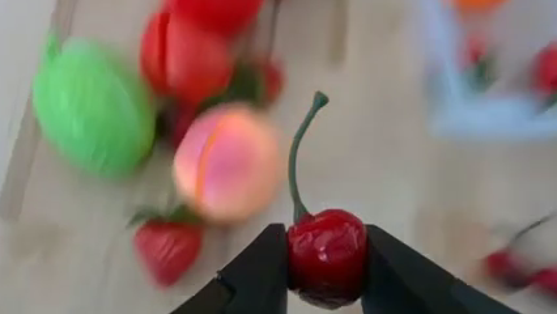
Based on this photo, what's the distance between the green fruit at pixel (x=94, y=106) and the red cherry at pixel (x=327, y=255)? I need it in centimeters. 15 cm
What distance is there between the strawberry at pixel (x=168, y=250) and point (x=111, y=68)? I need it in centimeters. 9 cm
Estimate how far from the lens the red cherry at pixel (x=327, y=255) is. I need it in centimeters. 9 cm
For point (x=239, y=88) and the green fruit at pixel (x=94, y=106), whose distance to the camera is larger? point (x=239, y=88)
